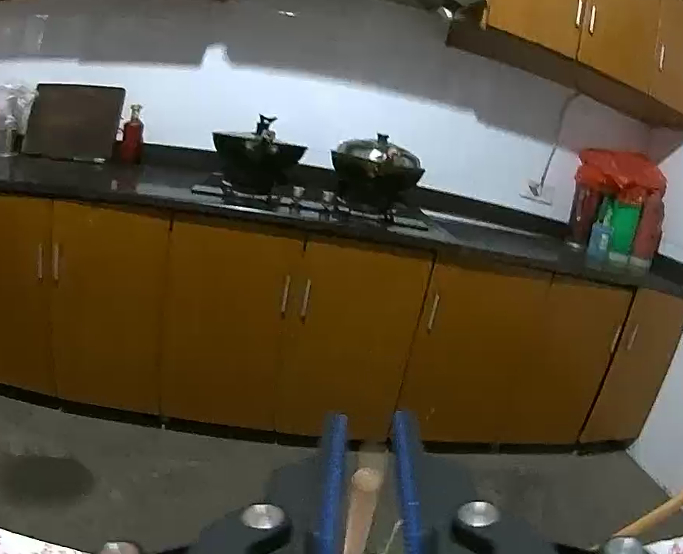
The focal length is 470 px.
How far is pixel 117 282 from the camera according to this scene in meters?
1.281

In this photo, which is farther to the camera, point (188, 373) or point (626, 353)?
point (626, 353)

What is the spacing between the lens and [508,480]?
4.940 ft

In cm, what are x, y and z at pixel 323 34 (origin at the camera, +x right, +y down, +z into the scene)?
(-8.1, -94.6, 167.9)

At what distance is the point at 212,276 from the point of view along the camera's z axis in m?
1.315

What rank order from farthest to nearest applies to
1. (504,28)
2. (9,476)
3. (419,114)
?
(419,114) > (504,28) > (9,476)

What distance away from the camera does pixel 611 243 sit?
1813 millimetres

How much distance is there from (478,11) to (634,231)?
1147 mm

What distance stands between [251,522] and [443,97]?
6.358 ft

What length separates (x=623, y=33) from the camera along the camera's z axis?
1.418 metres

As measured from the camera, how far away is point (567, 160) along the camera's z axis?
192.6 centimetres

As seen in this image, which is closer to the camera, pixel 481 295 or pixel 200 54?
pixel 481 295

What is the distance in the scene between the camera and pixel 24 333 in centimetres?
128.7

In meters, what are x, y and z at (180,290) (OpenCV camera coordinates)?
(-0.464, 0.034, 1.314)

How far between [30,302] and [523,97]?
2.018 metres

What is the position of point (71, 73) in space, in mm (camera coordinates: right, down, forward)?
(-1106, -839, 1581)

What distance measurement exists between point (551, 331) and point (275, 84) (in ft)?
4.446

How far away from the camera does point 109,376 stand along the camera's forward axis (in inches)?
53.75

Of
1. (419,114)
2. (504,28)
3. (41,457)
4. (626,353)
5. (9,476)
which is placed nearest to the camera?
(9,476)

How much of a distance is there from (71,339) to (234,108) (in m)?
1.023

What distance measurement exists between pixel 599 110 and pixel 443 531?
2302 mm

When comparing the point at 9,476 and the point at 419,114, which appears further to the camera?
the point at 419,114

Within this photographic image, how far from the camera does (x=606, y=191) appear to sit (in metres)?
1.798
